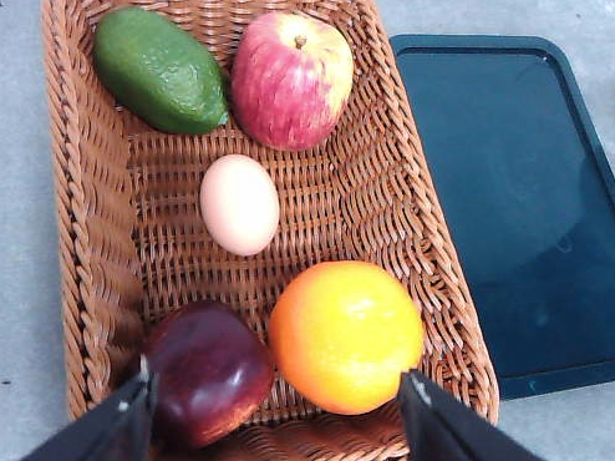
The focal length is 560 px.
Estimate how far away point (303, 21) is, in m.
0.327
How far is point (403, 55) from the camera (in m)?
0.430
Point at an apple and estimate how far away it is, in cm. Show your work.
Pixel: (294, 60)
Opposite edges: (268, 145), (311, 19)
Span in the image = sqrt((311 - 268)**2 + (145 - 19)**2) = 133 px
Real span ~ 7.6 cm
Distance from the camera = focal length * real span / span in the image = 560 * 7.6 / 133 = 32.0 cm
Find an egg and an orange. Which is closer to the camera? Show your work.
Egg: at (238, 197), depth ~ 30.2 cm
Orange: at (346, 333), depth ~ 26.6 cm
Compare the depths: 26.6 < 30.2
Closer to the camera: orange
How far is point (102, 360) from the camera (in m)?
0.250
